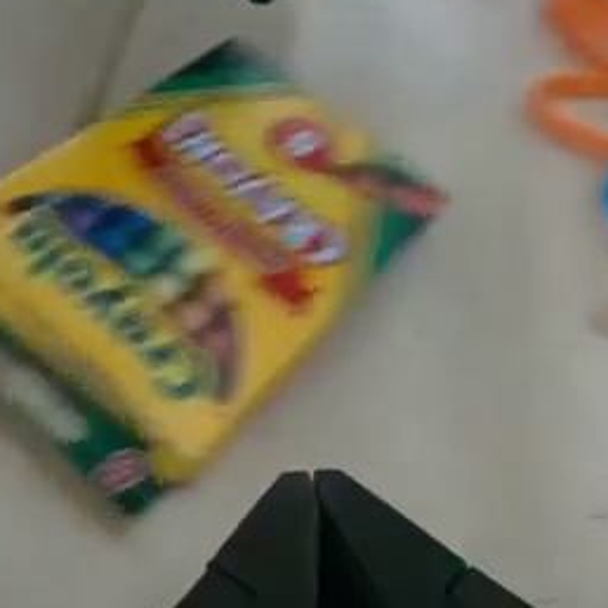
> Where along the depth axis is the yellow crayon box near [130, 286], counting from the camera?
approx. 15.2 centimetres
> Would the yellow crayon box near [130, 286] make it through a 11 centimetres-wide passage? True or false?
true
